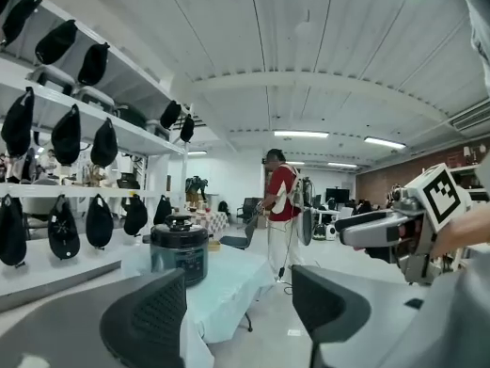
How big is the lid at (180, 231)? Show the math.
True size ≈ 22.5 cm
Edges: (151, 231), (207, 231)
Size in the image = 207 - 151 = 56 px
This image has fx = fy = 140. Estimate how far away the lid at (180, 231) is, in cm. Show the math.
Distance from the camera = focal length * true size / size in the image = 140 * 22.5 / 56 = 56.2 cm
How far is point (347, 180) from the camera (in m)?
4.692
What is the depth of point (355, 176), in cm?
465.2
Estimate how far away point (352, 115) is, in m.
2.328
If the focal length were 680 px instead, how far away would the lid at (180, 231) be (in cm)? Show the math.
Distance from the camera = focal length * true size / size in the image = 680 * 22.5 / 56 = 273.2 cm
